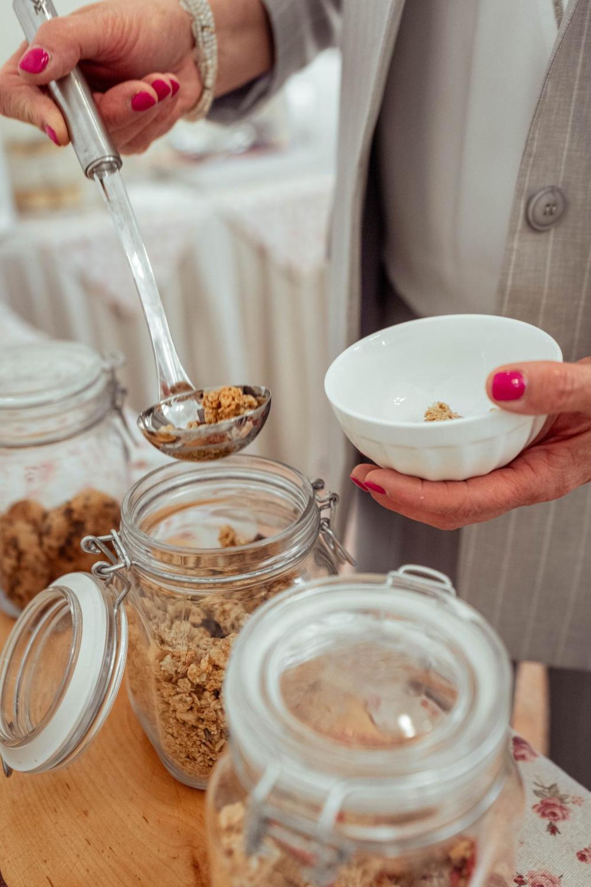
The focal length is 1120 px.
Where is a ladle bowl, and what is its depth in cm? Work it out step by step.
Position in the image: (201, 434)
Opposite edges: (141, 431), (265, 420)
Apparent size = √((265 − 141)² + (431 − 420)²) = 124 px
True size ≈ 6.5 cm
Distance = focal length × true size / apparent size = 1120 × 6.5 / 124 = 58.7 cm
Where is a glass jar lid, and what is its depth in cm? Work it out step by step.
Position in the image: (368, 706)
Opposite edges: (225, 698), (506, 711)
Apparent size = √((506 − 225)² + (711 − 698)²) = 281 px
True size ≈ 10.5 cm
Distance = focal length × true size / apparent size = 1120 × 10.5 / 281 = 41.9 cm
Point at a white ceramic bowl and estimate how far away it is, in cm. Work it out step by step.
Position in the image: (426, 378)
Opposite edges: (335, 413), (561, 360)
Apparent size = √((561 − 335)² + (413 − 360)²) = 232 px
True size ≈ 12.0 cm
Distance = focal length × true size / apparent size = 1120 × 12.0 / 232 = 57.9 cm
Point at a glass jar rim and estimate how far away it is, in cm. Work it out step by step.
Position in the image: (357, 764)
Opposite edges: (224, 692), (506, 730)
Apparent size = √((506 − 224)² + (730 − 692)²) = 285 px
True size ≈ 10.1 cm
Distance = focal length × true size / apparent size = 1120 × 10.1 / 285 = 39.7 cm
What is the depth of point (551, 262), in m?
0.677
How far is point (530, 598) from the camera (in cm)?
84.2
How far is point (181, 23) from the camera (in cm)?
73.6
